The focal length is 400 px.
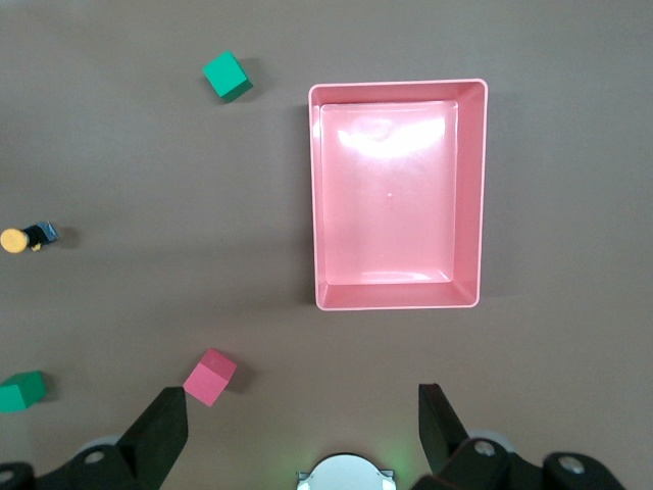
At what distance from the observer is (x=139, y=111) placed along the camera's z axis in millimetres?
637

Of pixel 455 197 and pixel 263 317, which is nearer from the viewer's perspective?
pixel 455 197

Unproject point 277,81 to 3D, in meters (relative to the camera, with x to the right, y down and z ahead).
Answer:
(-0.082, -0.261, 0.622)

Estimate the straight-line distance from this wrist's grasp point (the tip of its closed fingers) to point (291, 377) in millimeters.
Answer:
589

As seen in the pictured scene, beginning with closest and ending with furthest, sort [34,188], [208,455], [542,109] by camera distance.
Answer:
1. [542,109]
2. [34,188]
3. [208,455]

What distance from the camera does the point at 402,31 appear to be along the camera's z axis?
23.71 inches

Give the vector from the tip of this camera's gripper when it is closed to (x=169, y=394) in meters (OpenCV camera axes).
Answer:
(-0.046, -0.007, -0.024)

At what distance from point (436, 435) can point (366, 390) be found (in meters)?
0.63

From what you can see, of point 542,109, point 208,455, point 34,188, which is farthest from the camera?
point 208,455

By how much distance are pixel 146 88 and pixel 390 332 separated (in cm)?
57.5

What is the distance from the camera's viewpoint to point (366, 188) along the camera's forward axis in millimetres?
650

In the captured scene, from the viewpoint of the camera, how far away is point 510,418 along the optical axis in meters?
0.72

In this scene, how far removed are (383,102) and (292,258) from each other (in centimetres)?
29.4

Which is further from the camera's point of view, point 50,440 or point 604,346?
point 50,440

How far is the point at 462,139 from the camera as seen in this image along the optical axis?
0.61 metres

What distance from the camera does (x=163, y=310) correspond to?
27.70 inches

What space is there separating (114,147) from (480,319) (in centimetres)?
68.6

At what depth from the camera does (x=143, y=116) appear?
2.095ft

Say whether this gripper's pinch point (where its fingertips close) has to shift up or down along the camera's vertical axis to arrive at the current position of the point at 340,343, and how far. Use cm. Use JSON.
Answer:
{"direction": "down", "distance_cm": 11.3}

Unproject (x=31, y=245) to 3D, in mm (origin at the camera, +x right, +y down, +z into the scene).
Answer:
(-466, -2, 612)

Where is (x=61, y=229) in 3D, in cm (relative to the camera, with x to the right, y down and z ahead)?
(-46.4, -3.0, 68.0)

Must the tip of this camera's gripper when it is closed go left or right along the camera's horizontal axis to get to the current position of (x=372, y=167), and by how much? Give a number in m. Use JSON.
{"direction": "right", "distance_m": 0.083}

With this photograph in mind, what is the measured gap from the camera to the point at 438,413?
0.12 metres

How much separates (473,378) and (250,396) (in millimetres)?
411

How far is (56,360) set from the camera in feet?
2.39

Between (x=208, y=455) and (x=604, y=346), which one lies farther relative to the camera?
(x=208, y=455)

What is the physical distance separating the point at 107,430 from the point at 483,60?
3.076 feet
